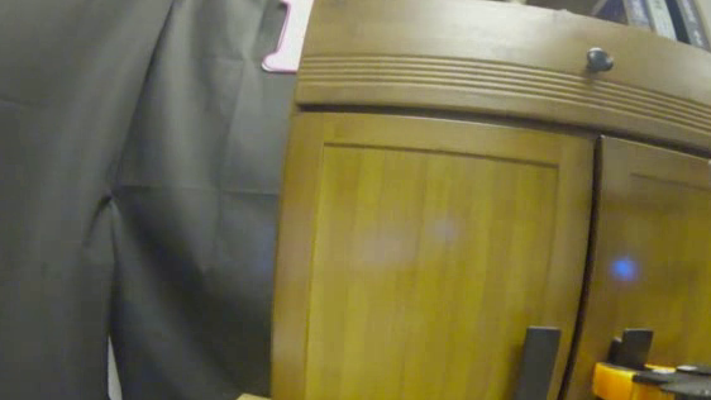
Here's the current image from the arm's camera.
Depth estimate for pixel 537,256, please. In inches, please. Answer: 12.9
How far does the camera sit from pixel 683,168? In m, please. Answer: 0.313
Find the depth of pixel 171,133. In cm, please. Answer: 95.0
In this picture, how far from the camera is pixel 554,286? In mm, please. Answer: 321
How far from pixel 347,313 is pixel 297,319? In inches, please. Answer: 1.9
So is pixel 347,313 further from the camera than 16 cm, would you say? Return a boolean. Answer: true
